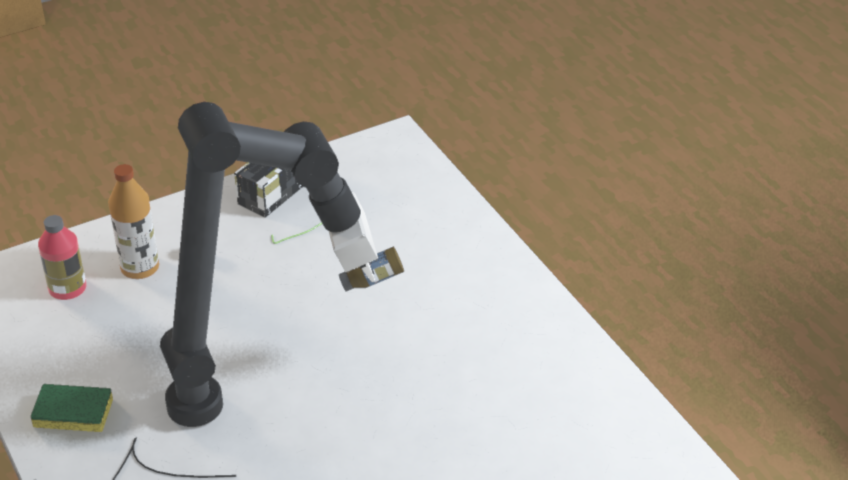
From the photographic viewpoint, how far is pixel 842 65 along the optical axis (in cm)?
450.5

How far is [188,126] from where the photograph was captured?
2010mm

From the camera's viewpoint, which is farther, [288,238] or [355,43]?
[355,43]

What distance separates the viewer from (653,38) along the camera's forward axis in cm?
461.3

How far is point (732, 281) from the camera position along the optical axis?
3803mm

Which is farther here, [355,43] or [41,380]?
[355,43]

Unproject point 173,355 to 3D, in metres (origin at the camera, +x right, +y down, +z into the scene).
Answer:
(-0.370, 0.171, 2.235)

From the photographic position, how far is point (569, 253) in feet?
12.737

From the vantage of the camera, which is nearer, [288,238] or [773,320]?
[288,238]

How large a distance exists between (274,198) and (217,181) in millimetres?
628

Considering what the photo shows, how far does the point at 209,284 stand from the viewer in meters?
2.167

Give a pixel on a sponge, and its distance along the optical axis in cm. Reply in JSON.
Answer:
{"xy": [72, 407], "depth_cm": 231.0}

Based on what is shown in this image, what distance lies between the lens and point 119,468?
2.249m

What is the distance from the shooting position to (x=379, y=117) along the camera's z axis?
431.6cm

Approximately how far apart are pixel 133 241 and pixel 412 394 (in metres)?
0.540

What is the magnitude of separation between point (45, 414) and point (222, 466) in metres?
0.288

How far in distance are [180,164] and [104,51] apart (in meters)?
0.620

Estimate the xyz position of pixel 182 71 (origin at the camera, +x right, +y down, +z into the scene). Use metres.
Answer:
(-0.717, -0.500, 4.487)
